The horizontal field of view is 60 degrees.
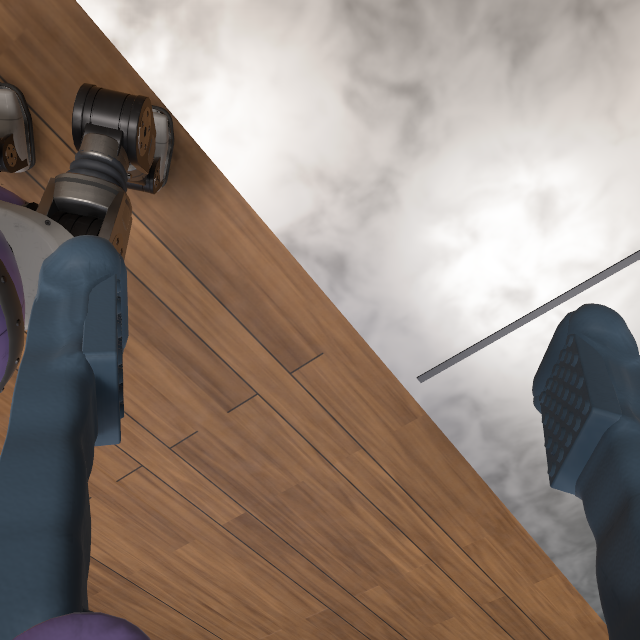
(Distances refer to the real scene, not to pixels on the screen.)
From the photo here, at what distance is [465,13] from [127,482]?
1894mm

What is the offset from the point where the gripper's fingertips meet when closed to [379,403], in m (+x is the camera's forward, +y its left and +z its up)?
(1.680, -0.188, -0.272)

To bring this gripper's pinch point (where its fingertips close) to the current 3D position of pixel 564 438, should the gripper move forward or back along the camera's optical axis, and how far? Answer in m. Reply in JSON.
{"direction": "back", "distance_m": 0.025}

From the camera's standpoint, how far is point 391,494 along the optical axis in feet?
6.71

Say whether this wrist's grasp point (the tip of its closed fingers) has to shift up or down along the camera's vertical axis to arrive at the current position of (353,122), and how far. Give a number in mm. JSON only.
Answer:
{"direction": "up", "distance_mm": 187}

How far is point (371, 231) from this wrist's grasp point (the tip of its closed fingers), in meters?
0.46

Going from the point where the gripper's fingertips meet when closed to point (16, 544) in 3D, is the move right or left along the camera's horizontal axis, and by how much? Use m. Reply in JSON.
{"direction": "left", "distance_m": 0.040}

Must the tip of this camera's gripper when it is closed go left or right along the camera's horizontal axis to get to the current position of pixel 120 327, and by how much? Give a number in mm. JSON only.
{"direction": "left", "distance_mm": 43}

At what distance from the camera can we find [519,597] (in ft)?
7.91

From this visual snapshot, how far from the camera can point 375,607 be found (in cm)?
242.1

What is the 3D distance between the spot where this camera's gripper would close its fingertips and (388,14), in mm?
438

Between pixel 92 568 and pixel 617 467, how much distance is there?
2.53m

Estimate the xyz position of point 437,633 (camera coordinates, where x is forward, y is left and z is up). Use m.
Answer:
(2.543, -0.536, -1.431)

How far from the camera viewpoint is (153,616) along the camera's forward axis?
2409 mm

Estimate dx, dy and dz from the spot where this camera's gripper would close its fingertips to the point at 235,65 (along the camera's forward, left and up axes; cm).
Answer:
(36.3, 8.1, 22.8)

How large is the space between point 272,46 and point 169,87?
101 millimetres

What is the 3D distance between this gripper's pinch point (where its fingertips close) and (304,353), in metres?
1.57

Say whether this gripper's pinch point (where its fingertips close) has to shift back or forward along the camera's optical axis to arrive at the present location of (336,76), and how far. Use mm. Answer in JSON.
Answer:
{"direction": "forward", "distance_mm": 370}

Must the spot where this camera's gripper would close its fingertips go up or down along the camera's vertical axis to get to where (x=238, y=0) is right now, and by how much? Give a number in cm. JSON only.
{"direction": "up", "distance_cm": 27.1}

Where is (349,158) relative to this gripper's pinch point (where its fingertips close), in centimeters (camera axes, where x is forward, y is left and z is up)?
(41.0, -2.3, 15.8)
